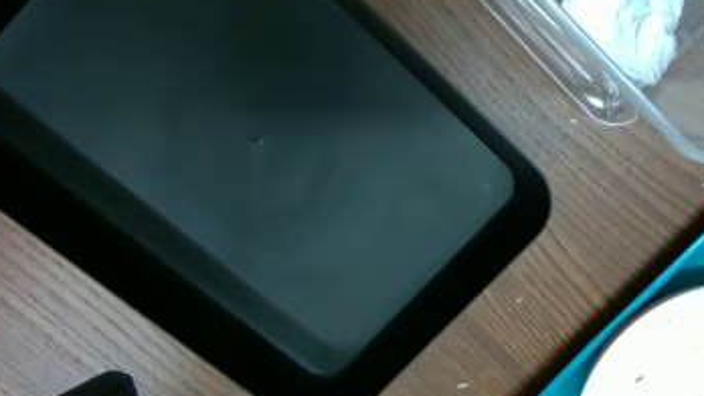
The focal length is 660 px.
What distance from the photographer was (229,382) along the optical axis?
1.298 ft

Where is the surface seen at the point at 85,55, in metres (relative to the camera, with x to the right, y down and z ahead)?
(-0.130, -0.072, 0.350)

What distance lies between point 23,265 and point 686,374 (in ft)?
1.264

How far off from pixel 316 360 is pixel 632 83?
23.9cm

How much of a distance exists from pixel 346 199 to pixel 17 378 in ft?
0.679

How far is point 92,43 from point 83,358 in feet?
0.566

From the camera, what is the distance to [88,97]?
356 millimetres

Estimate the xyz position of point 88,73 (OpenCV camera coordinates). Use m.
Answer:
(-0.130, -0.063, 0.353)

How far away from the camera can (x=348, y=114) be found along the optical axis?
354mm

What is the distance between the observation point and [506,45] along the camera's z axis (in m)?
0.343

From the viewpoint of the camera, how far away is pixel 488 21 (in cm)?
34.0

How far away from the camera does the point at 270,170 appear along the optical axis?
364 mm

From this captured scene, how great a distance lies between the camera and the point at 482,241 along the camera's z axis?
14.56 inches

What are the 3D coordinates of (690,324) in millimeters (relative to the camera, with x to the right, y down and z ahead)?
(204, 77, 372)

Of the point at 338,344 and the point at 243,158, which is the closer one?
the point at 243,158

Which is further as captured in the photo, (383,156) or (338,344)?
(338,344)

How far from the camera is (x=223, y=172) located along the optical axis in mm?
365

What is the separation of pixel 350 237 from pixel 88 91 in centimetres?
15.3

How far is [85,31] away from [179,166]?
0.261 ft

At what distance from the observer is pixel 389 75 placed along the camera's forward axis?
1.142ft
